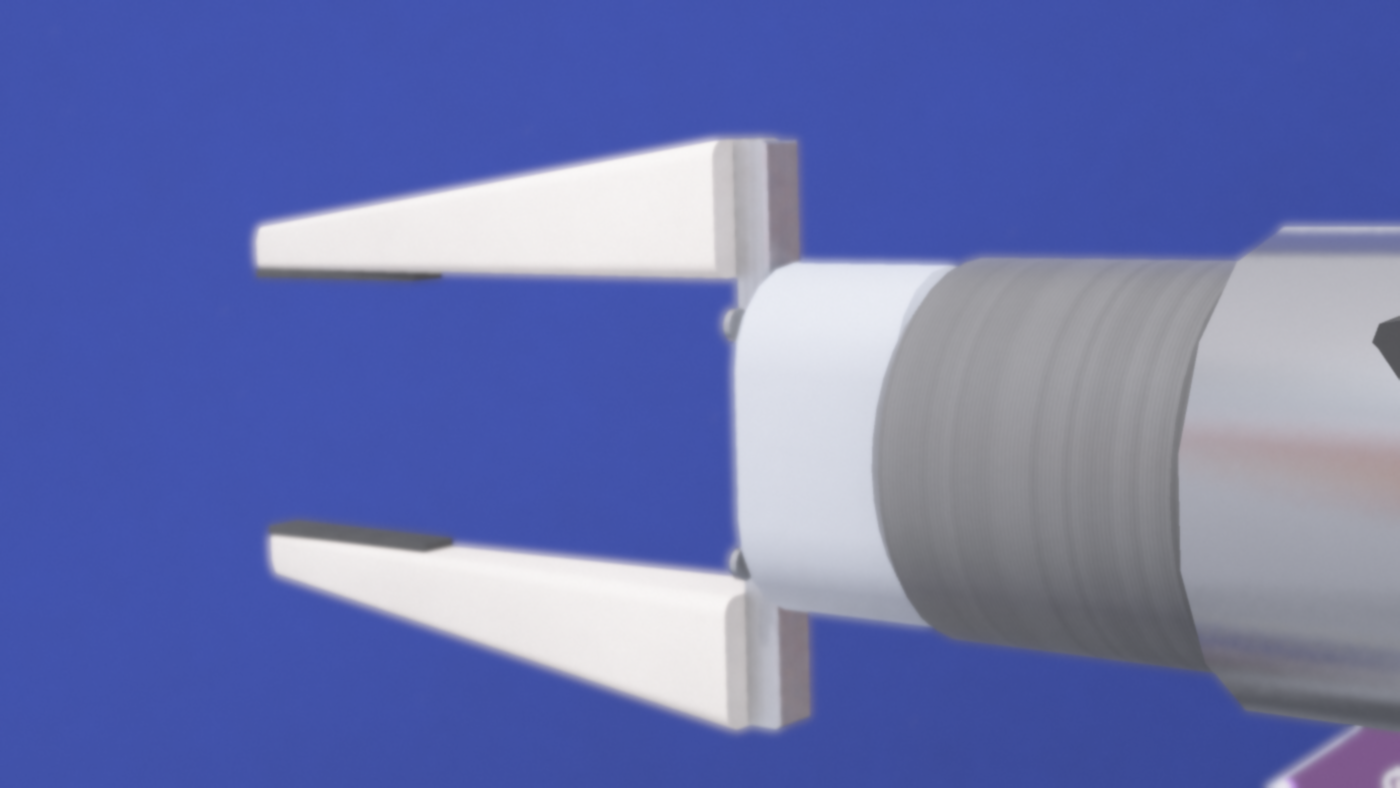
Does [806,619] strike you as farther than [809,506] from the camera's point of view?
Yes

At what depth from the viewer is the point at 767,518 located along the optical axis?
12.78 inches

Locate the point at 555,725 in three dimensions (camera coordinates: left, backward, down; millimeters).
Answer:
(84, -1357, 193)

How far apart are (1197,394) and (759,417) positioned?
73mm

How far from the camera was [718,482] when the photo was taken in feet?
4.562

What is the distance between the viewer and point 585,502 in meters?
1.388

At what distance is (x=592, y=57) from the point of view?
1.457m

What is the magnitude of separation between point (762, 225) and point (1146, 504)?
8.1 centimetres

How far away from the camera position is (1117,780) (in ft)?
4.416

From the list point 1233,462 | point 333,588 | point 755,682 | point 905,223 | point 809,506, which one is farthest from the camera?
point 905,223

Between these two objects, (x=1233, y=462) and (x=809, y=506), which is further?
(x=809, y=506)

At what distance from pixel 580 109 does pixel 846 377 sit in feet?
3.778

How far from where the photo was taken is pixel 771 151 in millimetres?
333

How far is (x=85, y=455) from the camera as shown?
4.588 ft

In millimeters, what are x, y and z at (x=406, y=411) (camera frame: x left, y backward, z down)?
(176, -1403, 11)

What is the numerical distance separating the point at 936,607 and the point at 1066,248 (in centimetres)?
114.2

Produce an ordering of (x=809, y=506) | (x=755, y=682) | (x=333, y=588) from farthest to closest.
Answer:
(x=333, y=588) → (x=755, y=682) → (x=809, y=506)

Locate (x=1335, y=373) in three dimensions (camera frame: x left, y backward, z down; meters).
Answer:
(-0.071, -0.260, -0.002)

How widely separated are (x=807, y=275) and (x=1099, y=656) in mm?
68

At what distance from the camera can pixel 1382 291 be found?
264 mm

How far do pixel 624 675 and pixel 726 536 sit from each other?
1.030 meters

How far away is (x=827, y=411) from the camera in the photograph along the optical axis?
0.317m
